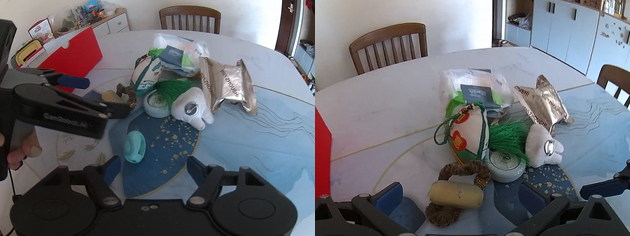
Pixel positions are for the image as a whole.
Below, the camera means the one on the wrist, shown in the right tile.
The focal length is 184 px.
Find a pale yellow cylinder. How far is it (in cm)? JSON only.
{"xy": [456, 195], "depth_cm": 16.8}
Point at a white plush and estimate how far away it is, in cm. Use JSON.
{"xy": [543, 147], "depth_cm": 20.1}
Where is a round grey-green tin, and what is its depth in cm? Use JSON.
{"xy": [505, 168], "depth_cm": 20.1}
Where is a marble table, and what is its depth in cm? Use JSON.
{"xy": [377, 109], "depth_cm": 31.7}
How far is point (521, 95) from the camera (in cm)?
24.5
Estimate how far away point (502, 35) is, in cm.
270.4
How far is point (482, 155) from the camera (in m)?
0.188
